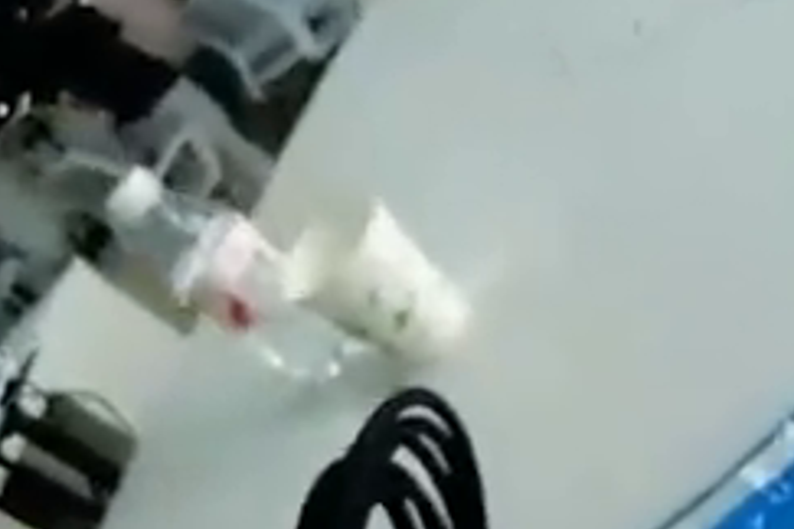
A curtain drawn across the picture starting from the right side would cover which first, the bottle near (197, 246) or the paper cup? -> the paper cup
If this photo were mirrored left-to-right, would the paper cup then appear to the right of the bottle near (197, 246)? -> no
